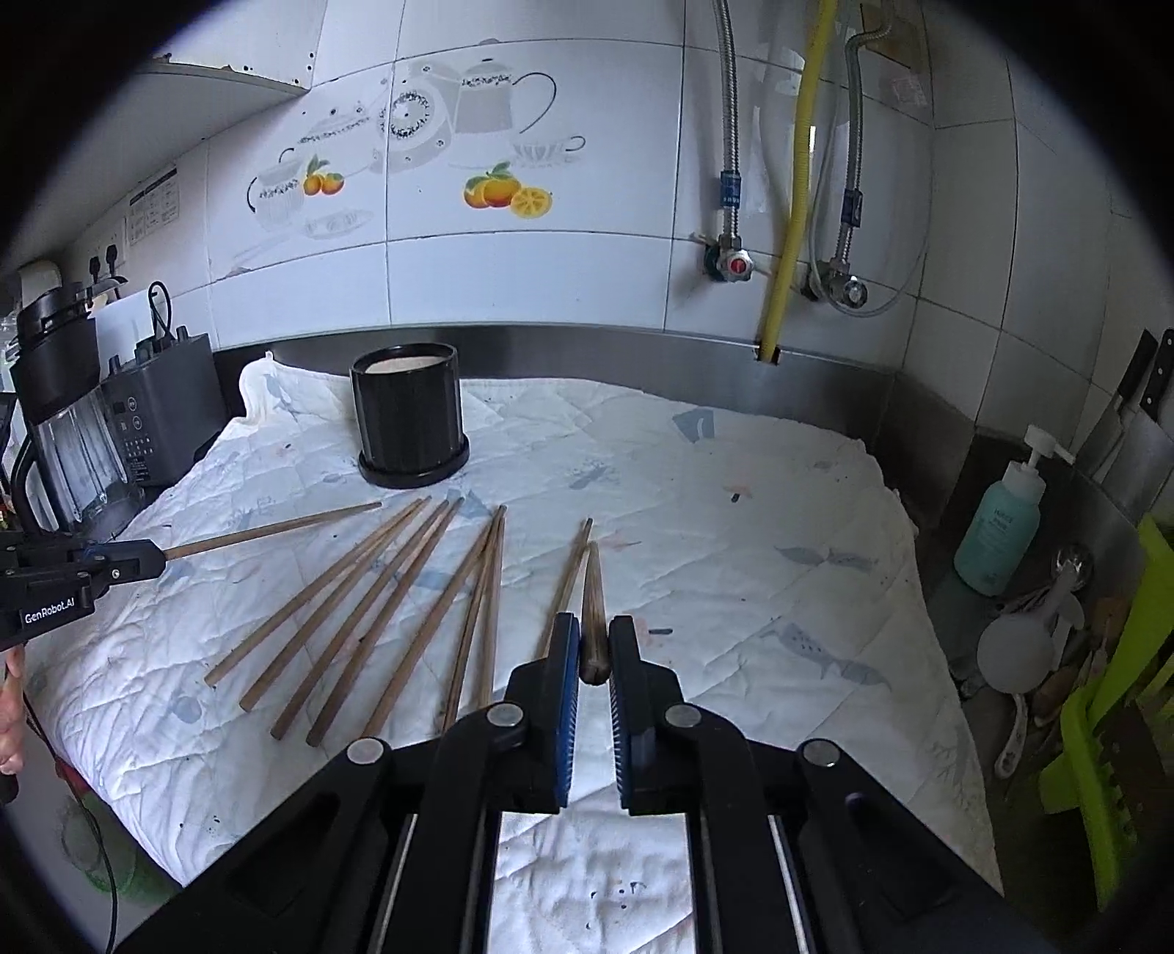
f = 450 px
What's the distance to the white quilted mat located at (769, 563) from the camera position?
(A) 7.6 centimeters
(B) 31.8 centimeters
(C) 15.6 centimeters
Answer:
B
